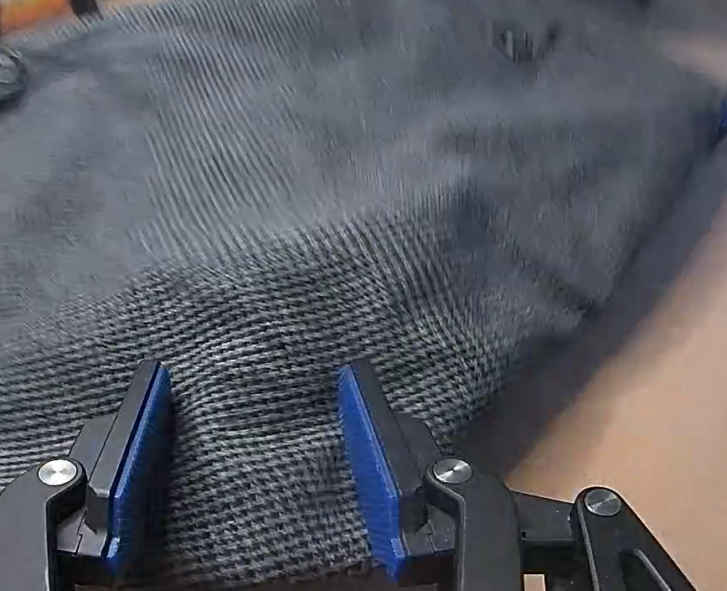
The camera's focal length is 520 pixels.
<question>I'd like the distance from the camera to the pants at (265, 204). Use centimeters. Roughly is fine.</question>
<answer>Around 17 cm.</answer>
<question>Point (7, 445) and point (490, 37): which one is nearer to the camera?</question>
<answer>Point (7, 445).</answer>
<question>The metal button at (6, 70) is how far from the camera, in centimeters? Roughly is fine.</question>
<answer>Around 19 cm.</answer>
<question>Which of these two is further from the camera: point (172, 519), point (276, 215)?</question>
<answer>Point (276, 215).</answer>
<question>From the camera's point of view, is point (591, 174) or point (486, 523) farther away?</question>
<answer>Point (591, 174).</answer>
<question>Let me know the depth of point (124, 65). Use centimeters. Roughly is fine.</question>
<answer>Around 21 cm.</answer>
